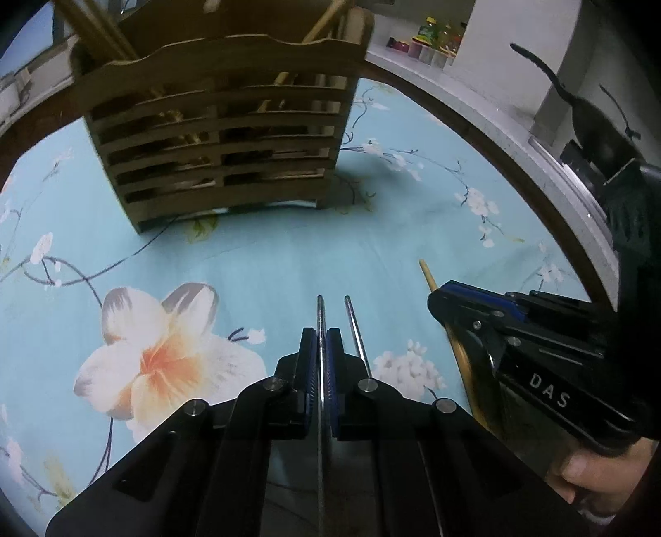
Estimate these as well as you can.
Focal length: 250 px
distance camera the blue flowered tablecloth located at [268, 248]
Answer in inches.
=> The depth is 6.1 inches.
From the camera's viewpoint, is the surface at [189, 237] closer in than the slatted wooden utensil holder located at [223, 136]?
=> No
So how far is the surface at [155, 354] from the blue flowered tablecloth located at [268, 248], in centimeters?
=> Estimated: 9.1 centimeters.
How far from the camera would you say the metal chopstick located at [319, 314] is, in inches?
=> The metal chopstick located at [319, 314] sits about 5.3 inches away.
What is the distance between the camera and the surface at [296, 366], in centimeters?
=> Its depth is about 9.0 centimeters.
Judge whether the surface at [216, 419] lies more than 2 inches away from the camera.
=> Yes
